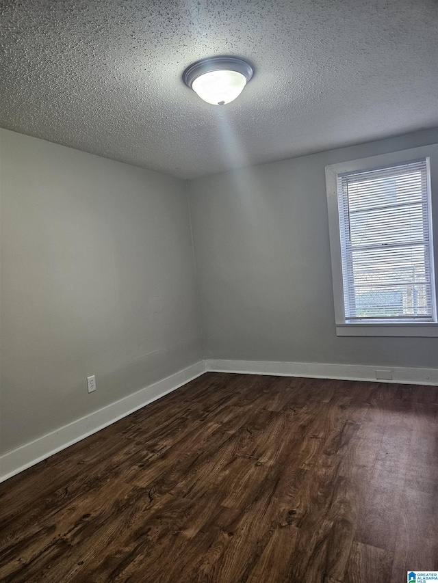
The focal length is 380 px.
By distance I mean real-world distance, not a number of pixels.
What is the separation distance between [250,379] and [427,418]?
1.88 m

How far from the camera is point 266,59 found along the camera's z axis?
81.6 inches

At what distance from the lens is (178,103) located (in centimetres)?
254

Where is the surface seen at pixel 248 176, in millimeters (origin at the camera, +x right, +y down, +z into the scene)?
(343, -1327, 4367)

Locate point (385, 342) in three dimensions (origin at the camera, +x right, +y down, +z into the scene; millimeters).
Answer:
(1678, 517, 3811)

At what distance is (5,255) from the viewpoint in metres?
2.66

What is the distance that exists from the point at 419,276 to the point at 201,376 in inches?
103

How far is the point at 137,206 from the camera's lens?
3893mm

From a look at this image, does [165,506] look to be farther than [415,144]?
No

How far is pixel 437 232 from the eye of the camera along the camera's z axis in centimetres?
350

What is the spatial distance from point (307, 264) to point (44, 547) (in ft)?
10.9

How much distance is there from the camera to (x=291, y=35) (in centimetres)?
188

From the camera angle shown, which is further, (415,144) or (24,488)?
(415,144)

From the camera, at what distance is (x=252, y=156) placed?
396 centimetres

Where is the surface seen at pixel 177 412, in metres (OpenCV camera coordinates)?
(-0.38, 1.12, 3.50)

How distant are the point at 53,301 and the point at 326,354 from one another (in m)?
2.79

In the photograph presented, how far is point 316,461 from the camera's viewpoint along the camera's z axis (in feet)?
7.93

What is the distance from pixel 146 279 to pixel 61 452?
1780 millimetres

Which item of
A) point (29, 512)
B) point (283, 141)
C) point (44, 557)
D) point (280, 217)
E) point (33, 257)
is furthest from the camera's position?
point (280, 217)

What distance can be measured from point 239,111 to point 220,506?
8.43 ft

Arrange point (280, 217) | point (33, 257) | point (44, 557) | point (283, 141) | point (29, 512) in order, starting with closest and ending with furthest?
point (44, 557) < point (29, 512) < point (33, 257) < point (283, 141) < point (280, 217)

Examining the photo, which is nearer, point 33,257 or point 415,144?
point 33,257

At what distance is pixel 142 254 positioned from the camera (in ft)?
12.8
